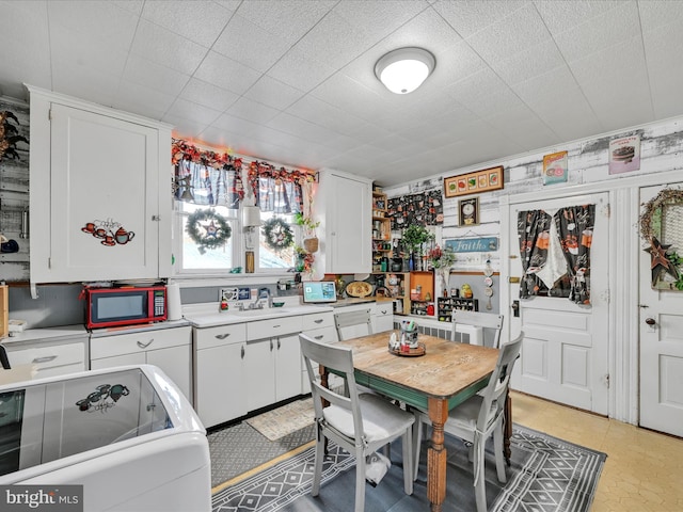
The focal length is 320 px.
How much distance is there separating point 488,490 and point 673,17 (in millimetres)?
2675

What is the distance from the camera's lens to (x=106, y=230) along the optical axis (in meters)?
2.41

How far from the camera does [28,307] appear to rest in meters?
2.35

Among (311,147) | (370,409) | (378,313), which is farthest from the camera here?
(378,313)

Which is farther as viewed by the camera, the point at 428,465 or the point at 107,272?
the point at 107,272

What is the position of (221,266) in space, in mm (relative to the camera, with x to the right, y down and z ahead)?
(-1264, 107, 3414)

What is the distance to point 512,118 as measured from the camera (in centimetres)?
260

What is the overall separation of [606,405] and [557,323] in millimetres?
772

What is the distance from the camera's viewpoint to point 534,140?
3049 millimetres

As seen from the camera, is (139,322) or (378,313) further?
(378,313)

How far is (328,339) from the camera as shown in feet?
11.5

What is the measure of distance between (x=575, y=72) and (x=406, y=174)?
7.58ft

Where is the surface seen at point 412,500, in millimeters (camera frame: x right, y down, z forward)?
(411, 1417, 1876)

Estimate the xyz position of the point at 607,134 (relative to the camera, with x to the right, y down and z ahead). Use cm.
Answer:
(237, -108, 289)

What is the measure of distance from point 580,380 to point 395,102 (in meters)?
3.00

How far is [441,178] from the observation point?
13.6 feet

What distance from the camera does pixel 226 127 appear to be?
2.77 meters

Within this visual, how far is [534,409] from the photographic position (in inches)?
120

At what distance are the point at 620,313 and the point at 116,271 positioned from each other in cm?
416

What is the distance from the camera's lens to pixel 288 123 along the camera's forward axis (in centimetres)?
269

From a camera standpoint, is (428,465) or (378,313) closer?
(428,465)

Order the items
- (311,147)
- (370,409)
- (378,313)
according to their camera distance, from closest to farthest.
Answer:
1. (370,409)
2. (311,147)
3. (378,313)

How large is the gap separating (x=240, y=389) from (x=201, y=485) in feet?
7.36
